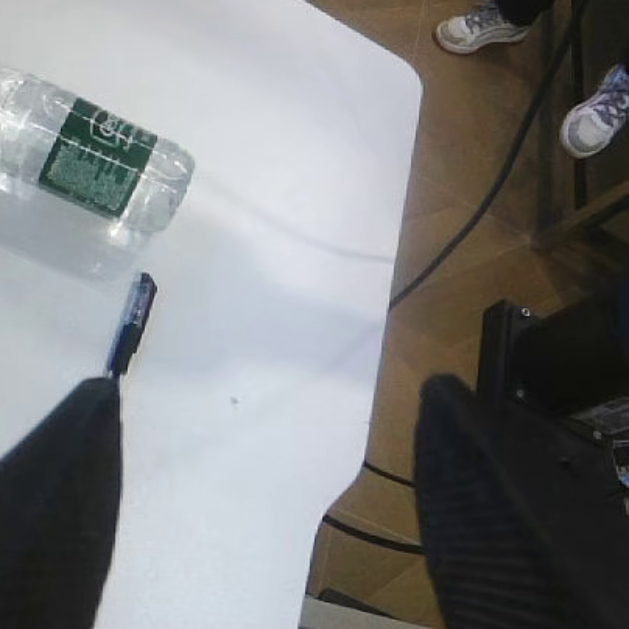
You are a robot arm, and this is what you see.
lateral correction for the bottle at pixel <42, 134>	left
jaw tips to the bottle at pixel <42, 134> forward along the gripper's axis (metres)	0.339
